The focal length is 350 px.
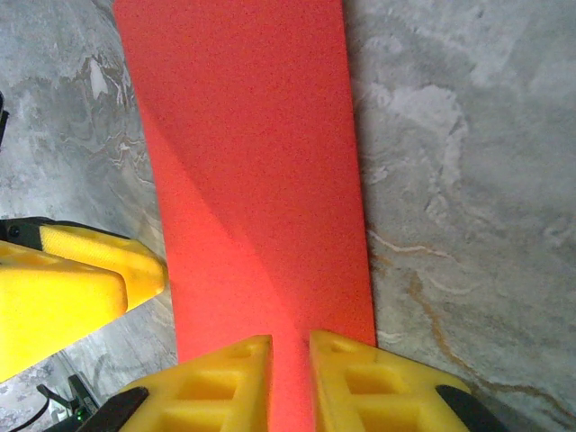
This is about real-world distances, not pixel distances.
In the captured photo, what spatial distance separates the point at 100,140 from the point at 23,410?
70.2cm

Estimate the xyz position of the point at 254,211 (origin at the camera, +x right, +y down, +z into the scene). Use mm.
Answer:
(-10, -1, 99)

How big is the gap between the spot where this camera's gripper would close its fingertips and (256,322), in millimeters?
20

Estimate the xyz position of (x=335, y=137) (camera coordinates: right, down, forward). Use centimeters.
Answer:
(1.0, -1.6, 7.3)

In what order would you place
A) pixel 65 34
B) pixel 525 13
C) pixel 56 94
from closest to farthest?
pixel 525 13 → pixel 65 34 → pixel 56 94

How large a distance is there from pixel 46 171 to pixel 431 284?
1.132ft

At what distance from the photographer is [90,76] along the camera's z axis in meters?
0.173

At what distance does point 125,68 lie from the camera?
0.469ft

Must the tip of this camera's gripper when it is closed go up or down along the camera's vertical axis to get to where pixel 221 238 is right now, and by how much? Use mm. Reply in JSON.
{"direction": "up", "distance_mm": 28}

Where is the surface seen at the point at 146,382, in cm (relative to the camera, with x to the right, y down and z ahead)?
(-2.7, 3.2, 6.6)

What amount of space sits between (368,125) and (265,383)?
0.057 m

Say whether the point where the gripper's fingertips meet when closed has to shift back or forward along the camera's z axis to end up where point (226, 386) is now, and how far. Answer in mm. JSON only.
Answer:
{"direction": "back", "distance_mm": 21}

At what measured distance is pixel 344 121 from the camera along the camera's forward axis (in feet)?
0.233

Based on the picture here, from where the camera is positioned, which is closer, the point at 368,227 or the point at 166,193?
the point at 368,227

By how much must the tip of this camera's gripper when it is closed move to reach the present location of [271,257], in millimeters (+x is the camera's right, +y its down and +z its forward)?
(-6, -24, 4)

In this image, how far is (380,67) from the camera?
0.065 m

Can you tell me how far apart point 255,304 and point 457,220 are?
67 mm

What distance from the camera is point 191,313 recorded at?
5.61 inches

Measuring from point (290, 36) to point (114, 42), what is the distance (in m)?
0.106

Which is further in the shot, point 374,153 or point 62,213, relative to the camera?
point 62,213

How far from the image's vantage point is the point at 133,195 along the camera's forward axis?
0.550 feet

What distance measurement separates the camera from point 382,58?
6.4 centimetres

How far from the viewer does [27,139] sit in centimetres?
33.6

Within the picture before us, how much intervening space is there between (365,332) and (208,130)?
0.072m

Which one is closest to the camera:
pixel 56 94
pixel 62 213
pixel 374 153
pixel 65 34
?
pixel 374 153

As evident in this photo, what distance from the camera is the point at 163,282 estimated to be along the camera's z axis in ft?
0.513
